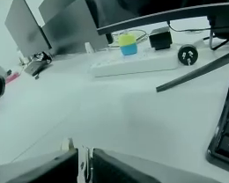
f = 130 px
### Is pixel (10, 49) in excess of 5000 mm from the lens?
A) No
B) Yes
A

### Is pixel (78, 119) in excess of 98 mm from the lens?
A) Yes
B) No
A

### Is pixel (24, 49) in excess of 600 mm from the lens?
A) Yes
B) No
A

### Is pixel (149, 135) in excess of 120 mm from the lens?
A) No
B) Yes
B

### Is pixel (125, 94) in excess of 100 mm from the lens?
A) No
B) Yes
B

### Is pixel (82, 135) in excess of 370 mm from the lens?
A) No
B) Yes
A

